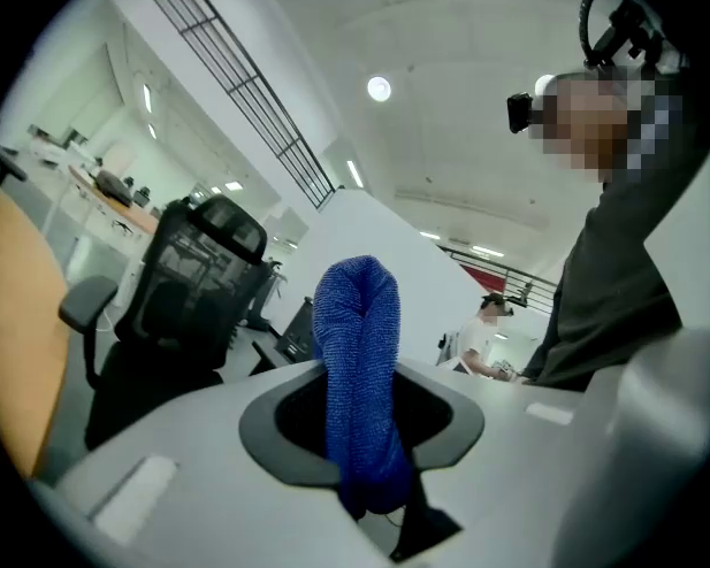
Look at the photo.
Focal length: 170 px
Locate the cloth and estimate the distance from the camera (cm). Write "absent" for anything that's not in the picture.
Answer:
(357, 321), 9 cm
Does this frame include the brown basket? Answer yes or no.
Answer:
no
